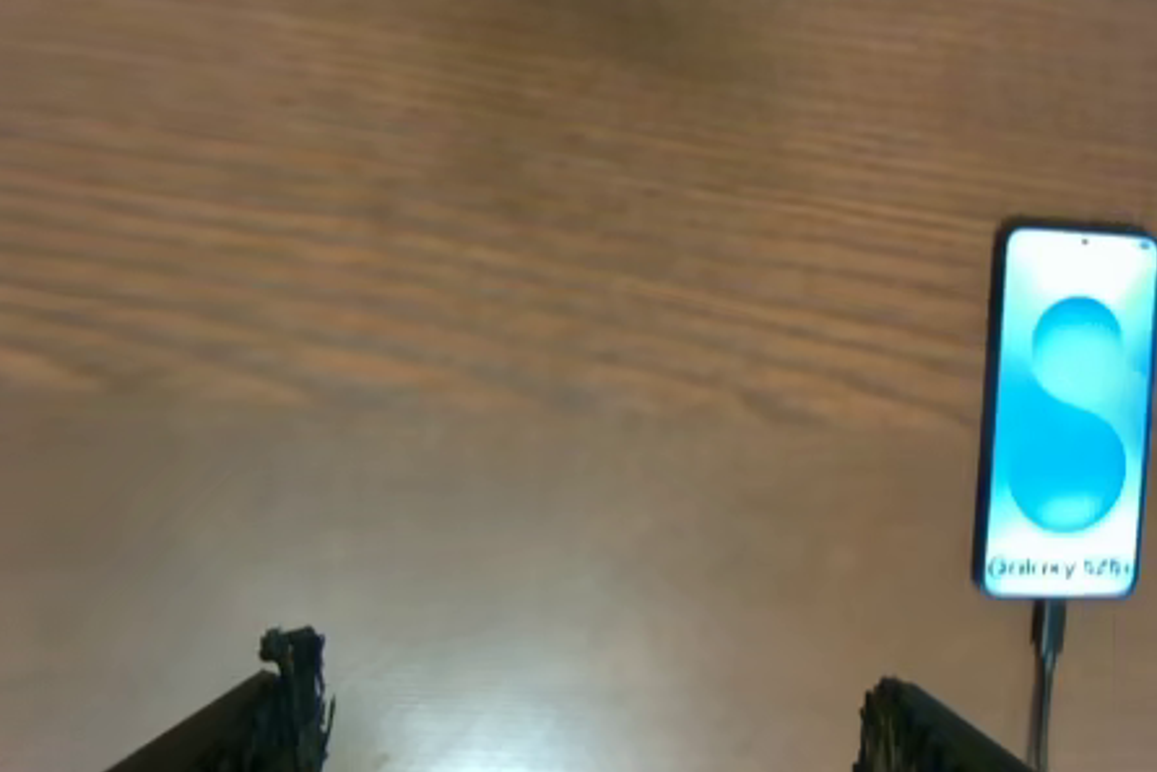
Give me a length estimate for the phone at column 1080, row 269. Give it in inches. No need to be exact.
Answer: About 6 in
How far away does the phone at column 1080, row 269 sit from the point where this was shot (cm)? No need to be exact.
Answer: About 36 cm
